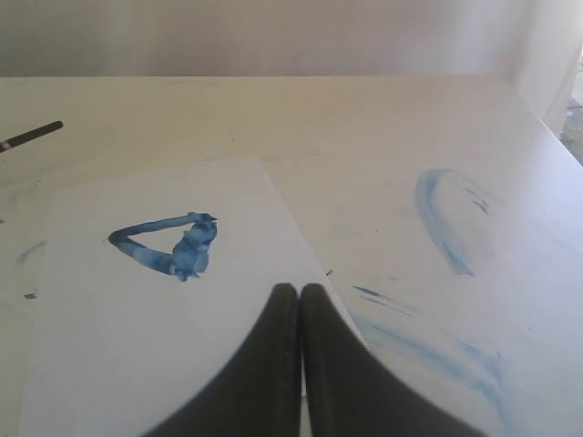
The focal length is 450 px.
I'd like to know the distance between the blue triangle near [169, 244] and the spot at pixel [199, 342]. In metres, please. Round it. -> Approximately 0.11 m.
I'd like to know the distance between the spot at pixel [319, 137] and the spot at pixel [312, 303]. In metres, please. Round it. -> Approximately 0.45 m.
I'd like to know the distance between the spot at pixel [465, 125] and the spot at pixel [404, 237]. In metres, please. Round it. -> Approximately 0.24 m.
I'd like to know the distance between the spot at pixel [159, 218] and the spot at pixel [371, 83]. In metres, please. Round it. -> Approximately 0.40 m.
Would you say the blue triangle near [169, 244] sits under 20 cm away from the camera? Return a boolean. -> False
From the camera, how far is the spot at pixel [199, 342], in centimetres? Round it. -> Approximately 31 cm.
